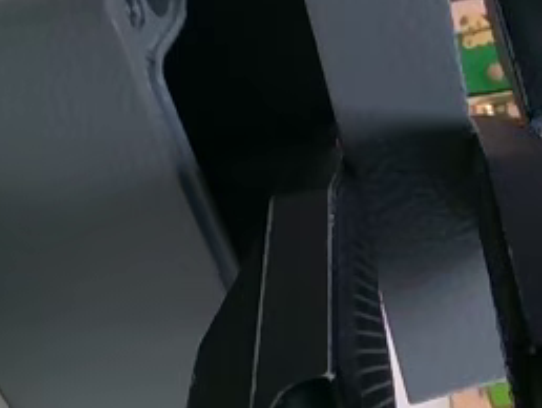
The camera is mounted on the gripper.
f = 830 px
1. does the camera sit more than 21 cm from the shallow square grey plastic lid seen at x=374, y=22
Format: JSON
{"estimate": false}
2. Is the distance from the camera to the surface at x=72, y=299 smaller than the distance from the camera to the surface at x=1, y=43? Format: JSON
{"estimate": false}
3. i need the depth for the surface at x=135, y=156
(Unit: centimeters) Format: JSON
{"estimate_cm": 9.6}
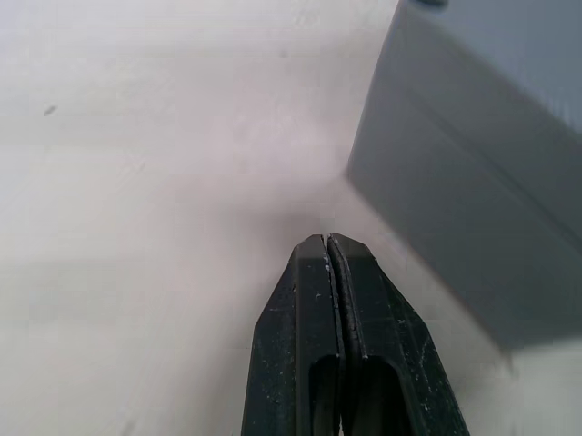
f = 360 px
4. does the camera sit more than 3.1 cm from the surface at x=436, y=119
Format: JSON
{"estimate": true}
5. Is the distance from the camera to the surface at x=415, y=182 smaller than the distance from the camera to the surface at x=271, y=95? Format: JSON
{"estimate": true}
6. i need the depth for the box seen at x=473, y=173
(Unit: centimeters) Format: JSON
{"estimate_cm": 7.2}
